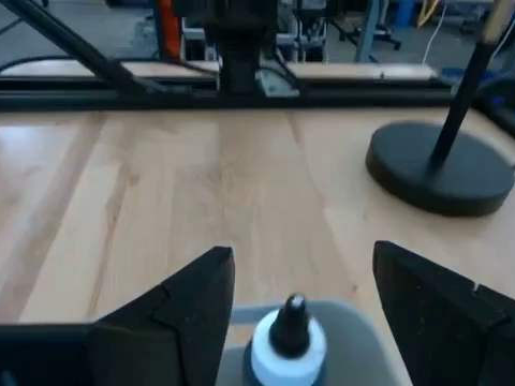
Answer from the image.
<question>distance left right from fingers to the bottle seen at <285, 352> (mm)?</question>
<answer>Left 6 mm.</answer>
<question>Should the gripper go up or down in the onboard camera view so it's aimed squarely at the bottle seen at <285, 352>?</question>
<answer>Down.</answer>
